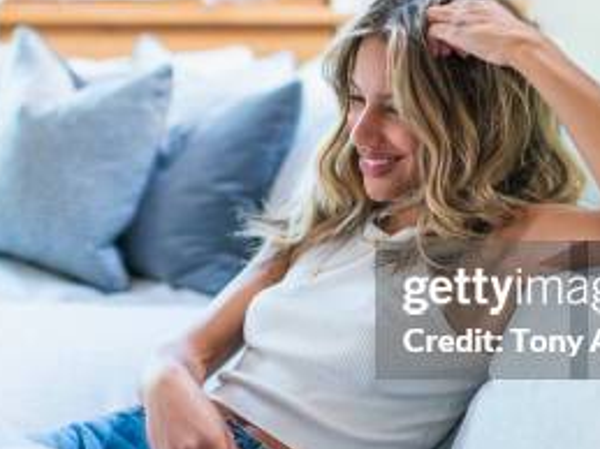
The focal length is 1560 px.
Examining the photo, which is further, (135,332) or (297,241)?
(135,332)

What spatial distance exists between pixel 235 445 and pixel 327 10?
9.14ft

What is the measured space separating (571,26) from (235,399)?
1182mm

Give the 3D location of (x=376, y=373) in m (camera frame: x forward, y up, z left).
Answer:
(1.70, -0.16, -0.08)

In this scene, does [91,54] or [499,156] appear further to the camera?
[91,54]

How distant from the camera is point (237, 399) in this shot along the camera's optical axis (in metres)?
1.76

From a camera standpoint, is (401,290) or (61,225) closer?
(401,290)

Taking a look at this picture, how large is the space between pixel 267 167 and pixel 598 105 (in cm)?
153

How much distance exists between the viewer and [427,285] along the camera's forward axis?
1.71 meters

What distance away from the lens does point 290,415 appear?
1.73m

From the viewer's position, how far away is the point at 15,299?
3.05 metres

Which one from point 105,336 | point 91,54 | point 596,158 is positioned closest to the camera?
point 596,158

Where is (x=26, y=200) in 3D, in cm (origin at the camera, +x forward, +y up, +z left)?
(320, 5, 56)

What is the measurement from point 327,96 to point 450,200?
1.51 meters

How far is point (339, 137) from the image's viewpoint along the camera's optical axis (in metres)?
1.91

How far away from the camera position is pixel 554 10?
2756 millimetres

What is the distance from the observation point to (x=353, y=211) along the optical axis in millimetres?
1878

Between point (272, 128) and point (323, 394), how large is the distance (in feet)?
4.81

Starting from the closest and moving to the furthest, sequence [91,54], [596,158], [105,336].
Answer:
1. [596,158]
2. [105,336]
3. [91,54]

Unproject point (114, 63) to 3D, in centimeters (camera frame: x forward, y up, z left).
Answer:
(370, 38, 44)

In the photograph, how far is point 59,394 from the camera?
2416mm

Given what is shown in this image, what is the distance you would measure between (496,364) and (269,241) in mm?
387

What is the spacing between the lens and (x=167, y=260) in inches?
123
